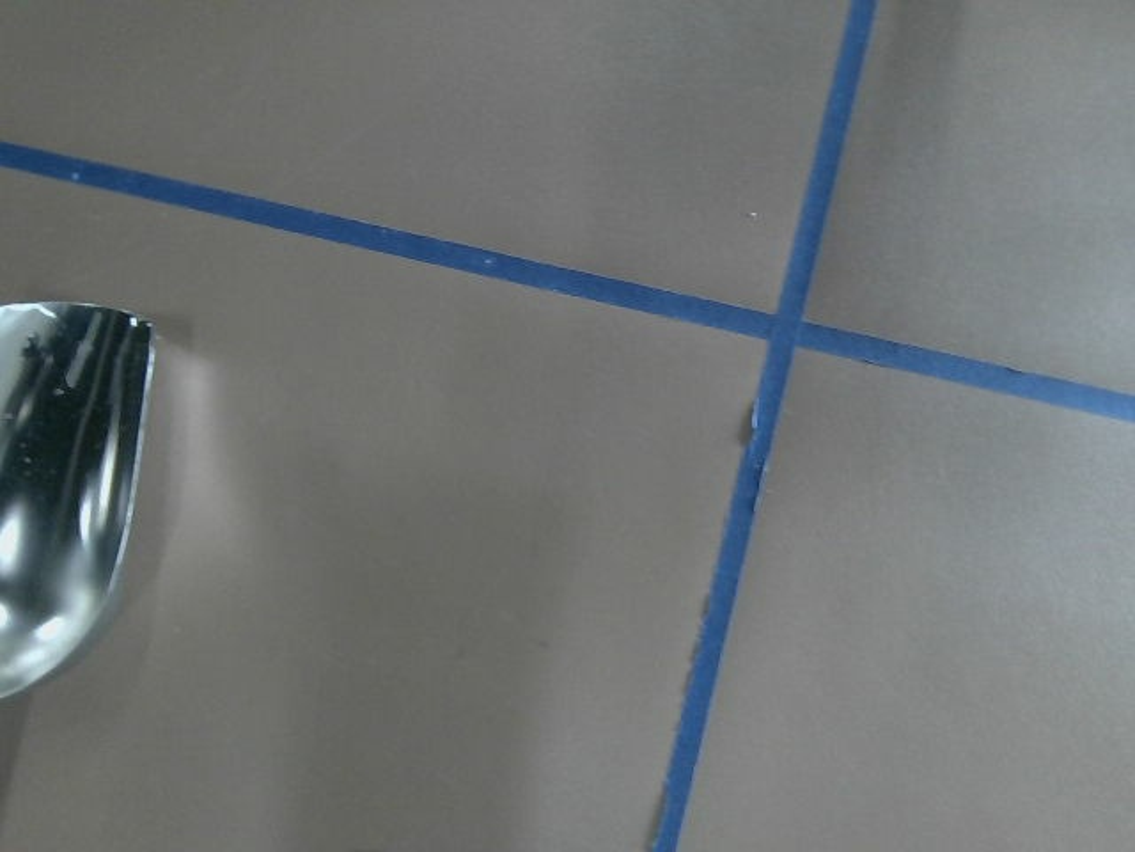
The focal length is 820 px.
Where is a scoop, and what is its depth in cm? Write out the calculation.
Pixel: (77, 362)
Edge pixels: (76, 304), (76, 655)
Span in pixels = 655 - 304 = 351 px
Actual span ~ 13.7 cm
Depth = focal length * actual span / span in pixels = 820 * 13.7 / 351 = 32.0 cm
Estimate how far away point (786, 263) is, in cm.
32.0
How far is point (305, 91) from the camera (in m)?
0.327
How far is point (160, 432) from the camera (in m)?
0.324
